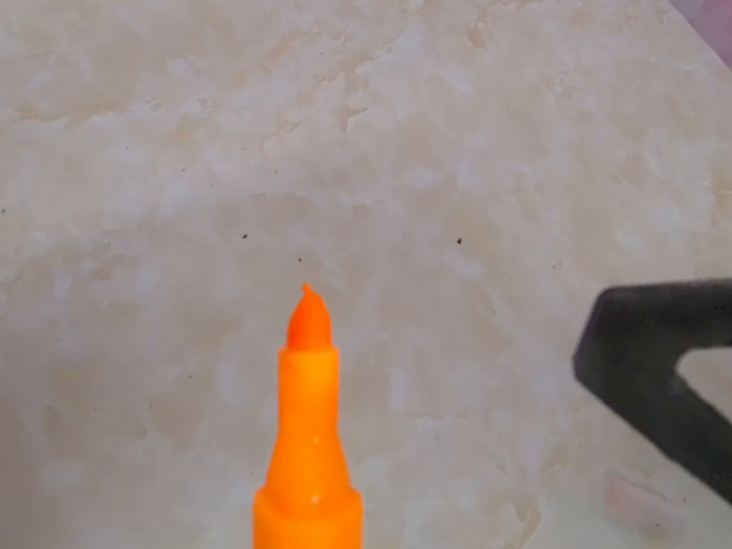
* **point [327, 44] camera range:** 41.6 cm
* **deeper of point [265, 178] and point [30, 516]:** Point [265, 178]
* **depth of point [117, 495]:** 24.1 cm
* **point [14, 239] camera distance:** 27.4 cm
* **point [28, 518] depth from viewpoint:** 22.6 cm
* **lens-to-point [590, 165] distance:** 45.5 cm
